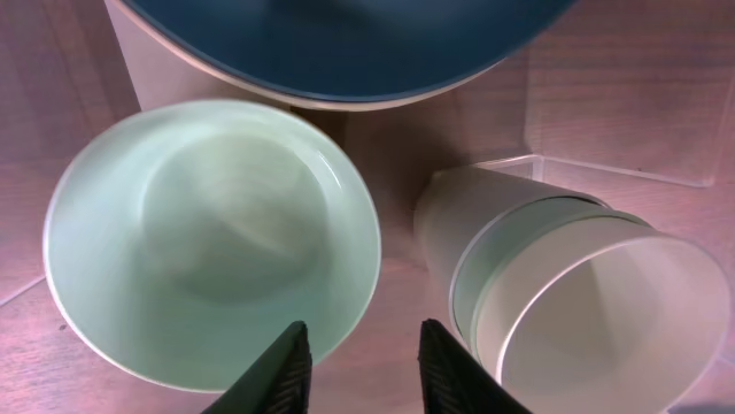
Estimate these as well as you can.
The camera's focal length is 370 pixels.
the blue dish seen at (342, 51) approach depth from the gripper tips	9.6 cm.
the blue dish seen at (342, 51) left/right of gripper	Left.
the green cup seen at (213, 234) left or right of hand	Left.
wrist cam up-down from the tool axis to the blue dish seen at (342, 51)	Up 6.3 cm.
